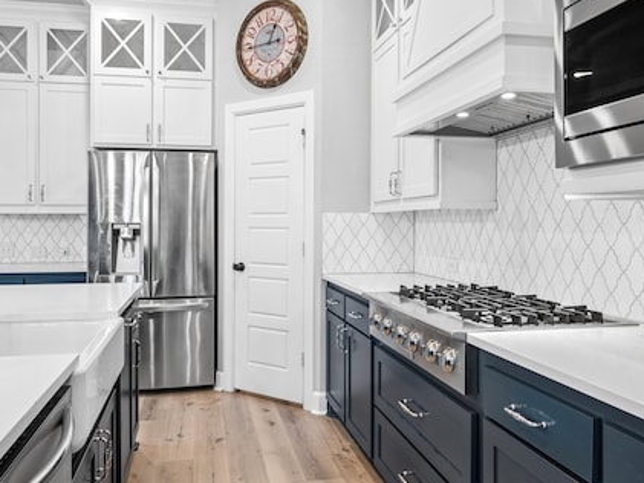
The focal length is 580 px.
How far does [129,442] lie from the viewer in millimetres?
2495

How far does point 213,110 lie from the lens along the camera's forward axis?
4333mm

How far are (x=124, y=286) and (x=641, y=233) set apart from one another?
226 centimetres

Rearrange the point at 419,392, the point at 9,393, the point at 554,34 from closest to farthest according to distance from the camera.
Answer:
the point at 9,393, the point at 554,34, the point at 419,392

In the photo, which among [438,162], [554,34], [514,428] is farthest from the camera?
[438,162]

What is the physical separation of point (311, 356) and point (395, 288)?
38.9 inches

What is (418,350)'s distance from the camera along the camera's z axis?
206 cm

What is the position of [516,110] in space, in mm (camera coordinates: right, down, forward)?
(723, -489, 2188)

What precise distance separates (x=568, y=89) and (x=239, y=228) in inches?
110

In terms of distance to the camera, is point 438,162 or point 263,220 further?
point 263,220

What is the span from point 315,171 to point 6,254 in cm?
277

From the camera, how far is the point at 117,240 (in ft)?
13.3

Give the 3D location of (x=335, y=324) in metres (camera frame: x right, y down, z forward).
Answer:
(0.08, 0.49, 3.42)

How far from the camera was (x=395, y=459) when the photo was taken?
242 centimetres

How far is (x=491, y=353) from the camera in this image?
161 cm

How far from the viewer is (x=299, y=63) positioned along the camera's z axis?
3.78 meters

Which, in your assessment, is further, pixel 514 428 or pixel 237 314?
pixel 237 314

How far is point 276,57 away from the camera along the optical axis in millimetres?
3886

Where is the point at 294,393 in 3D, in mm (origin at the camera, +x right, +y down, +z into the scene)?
(-186, 1011, 3836)

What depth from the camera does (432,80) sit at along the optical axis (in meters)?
2.33

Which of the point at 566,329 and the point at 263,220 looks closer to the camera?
the point at 566,329

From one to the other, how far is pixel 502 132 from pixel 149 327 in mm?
2719

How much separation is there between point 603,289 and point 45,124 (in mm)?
4049
